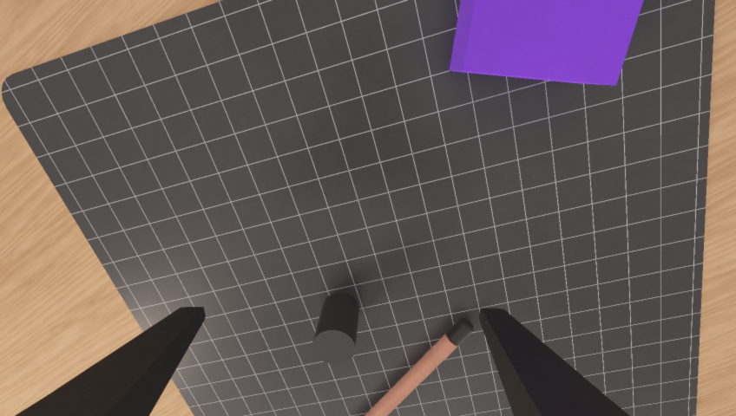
<question>What depth would a depth sensor at the camera report for the cap @ (337, 329)? [m]</question>
<answer>0.152 meters.</answer>
<question>Does point (159, 353) lie farther from the camera than the pen @ (423, 367)? (Y/N)</question>
<answer>N.</answer>
<question>From the camera, how far is point (90, 273)? [m]</question>
<answer>Estimated at 0.181 meters.</answer>
<question>From the camera, how far is point (425, 401)? [m]</question>
<answer>The camera is 0.202 meters from point (425, 401).</answer>
